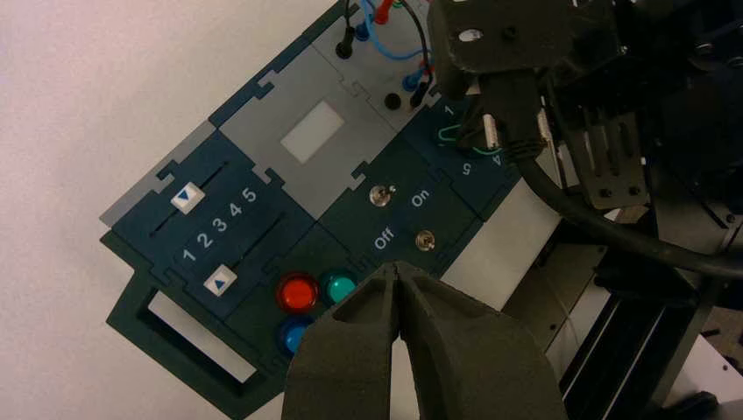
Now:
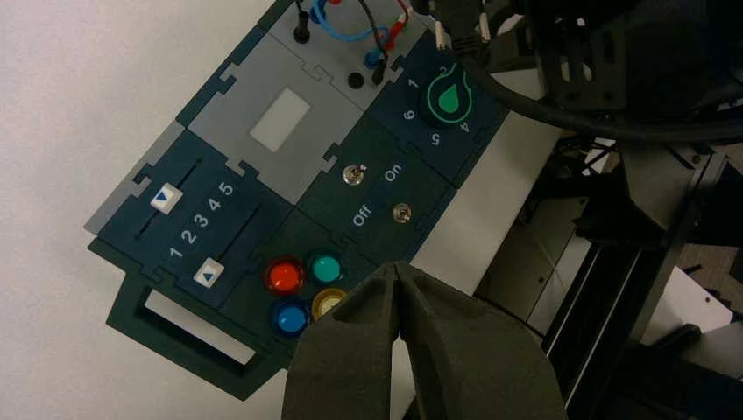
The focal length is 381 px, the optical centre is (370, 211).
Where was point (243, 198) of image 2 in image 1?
[265, 206]
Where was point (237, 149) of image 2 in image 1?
[265, 156]
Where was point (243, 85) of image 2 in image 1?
[279, 92]
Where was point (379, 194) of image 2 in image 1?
[404, 219]
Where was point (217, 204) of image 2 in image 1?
[238, 210]
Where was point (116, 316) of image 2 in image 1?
[118, 315]
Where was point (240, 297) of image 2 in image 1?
[249, 309]
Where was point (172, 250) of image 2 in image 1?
[185, 252]
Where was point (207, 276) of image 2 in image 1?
[218, 284]
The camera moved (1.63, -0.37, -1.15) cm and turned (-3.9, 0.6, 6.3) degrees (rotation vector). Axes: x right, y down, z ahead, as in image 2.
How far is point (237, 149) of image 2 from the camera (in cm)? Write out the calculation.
Match in image 1: (265, 156)
Lens distortion: small
Corrected for the turn = (265, 156) rotated by (3.9, -0.6, -6.3) degrees = (253, 141)
Shift in x = 253 - 237 = 16 px
Pixels from centre = 253 - 370 = -117 px
Depth = (focal length · move right - pixels from centre · move ahead) / shift = (381 · 1.63 - (-117) · (-1.15)) / 16 = (621.03 - 134.55) / 16 = 486.48 / 16 = 30.4 cm
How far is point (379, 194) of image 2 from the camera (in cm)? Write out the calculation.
Match in image 1: (404, 219)
Lens distortion: small
Corrected for the turn = (404, 219) rotated by (3.9, -0.6, -6.3) degrees = (399, 190)
Shift in x = 399 - 379 = 20 px
Pixels from centre = 399 - 370 = 29 px
Depth = (focal length · move right - pixels from centre · move ahead) / shift = (381 · 1.63 - 29 · (-1.15)) / 20 = (621.03 - (-33.35)) / 20 = 654.38 / 20 = 32.7 cm
